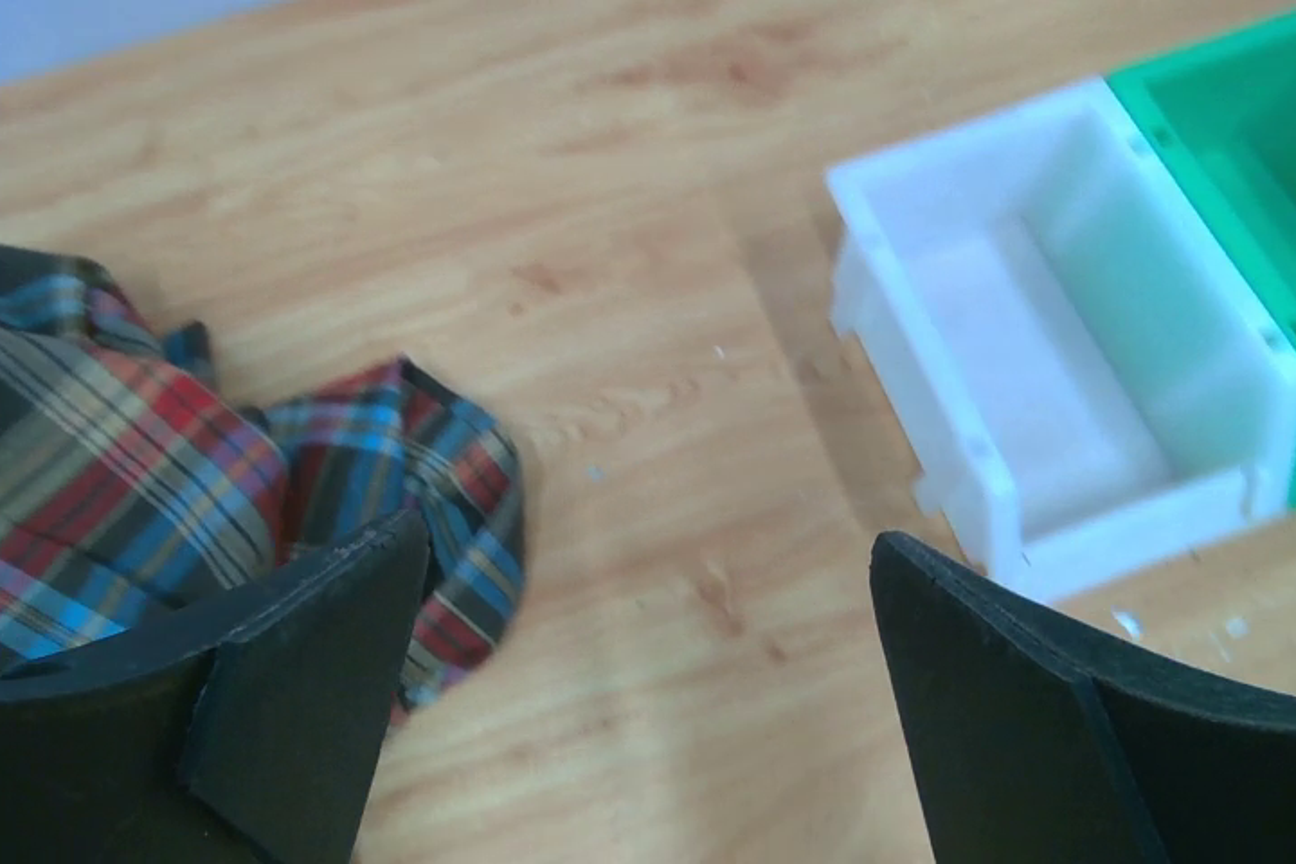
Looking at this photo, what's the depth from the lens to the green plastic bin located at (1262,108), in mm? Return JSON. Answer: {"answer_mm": 357}
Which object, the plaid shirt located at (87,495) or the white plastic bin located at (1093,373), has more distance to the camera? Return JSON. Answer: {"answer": "white plastic bin"}
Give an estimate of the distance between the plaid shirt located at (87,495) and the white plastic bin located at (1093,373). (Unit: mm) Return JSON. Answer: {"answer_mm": 404}
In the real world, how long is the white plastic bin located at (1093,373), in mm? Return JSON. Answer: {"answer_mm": 185}
